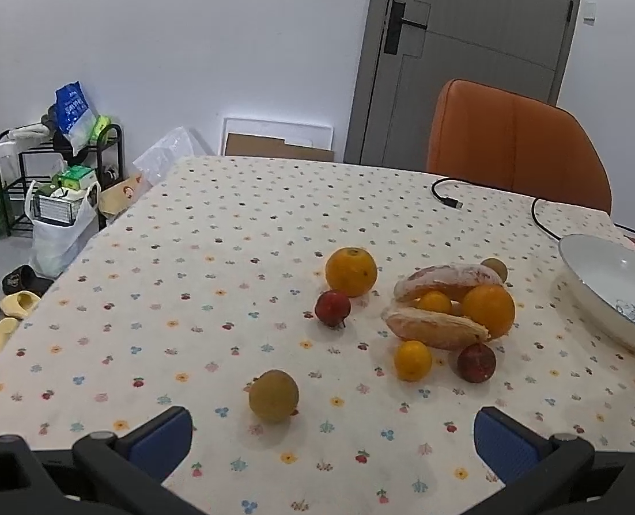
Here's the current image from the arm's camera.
the surface at (169, 248) camera range ... 0.36 m
camera-to-surface at (108, 29) distance ... 1.52 m
the surface at (70, 77) depth estimate ... 1.61 m
